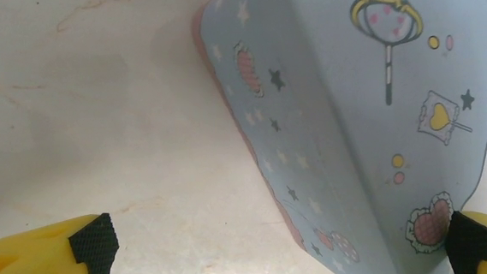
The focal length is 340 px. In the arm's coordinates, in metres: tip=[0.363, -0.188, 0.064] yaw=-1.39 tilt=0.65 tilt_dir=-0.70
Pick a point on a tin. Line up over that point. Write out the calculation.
Tin: at (357, 115)
Spot straight below the gripper: (215, 187)
Offset right in the picture ≈ 0.004 m
Offset up in the picture ≈ 0.033 m
Picture right, in the arm's axes = (cos(yaw), sin(yaw)) = (cos(-1.39), sin(-1.39)) = (0.180, -0.984)
Picture up, in the arm's axes = (-sin(yaw), cos(yaw)) = (0.984, 0.180)
Move = offset right * picture right + offset up * picture up = 0.004 * (0.180, -0.984) + 0.033 * (0.984, 0.180) = (0.033, 0.002) m
Goal = tip + move = (0.363, -0.188) + (0.033, 0.002) = (0.396, -0.186) m
Length of the move = sqrt(0.033^2 + 0.002^2) = 0.033 m
Already lined up (within 0.02 m)? 0.033 >= 0.02, so no
